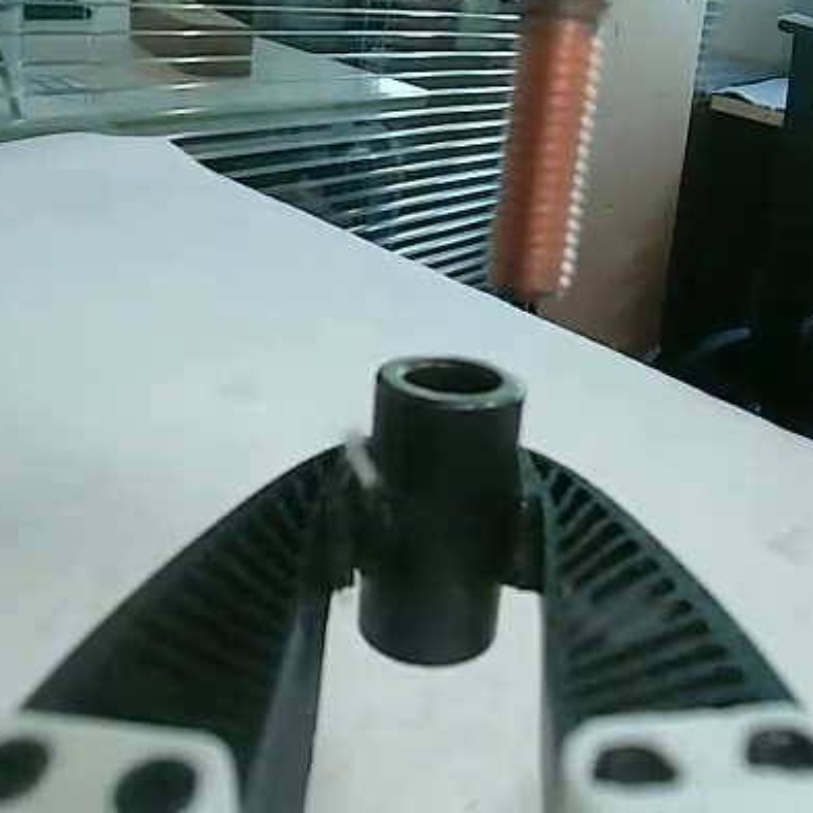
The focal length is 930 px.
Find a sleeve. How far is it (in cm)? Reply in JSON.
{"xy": [444, 506], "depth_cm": 12.6}
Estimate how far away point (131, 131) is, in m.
0.811
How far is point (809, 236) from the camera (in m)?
0.588
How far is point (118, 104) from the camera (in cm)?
79.7
